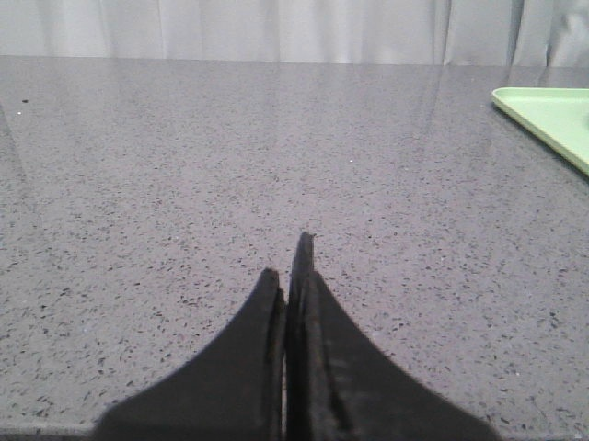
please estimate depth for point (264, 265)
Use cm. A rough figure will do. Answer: It's roughly 24 cm from the lens.
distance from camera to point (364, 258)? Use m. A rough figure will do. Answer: Around 0.25 m.
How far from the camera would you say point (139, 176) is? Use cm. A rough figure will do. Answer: 34 cm.
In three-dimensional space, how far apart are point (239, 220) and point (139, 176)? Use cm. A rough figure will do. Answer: Roughly 10 cm.
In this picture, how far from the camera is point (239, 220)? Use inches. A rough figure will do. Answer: It's roughly 11 in from the lens.
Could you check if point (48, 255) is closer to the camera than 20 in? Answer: Yes
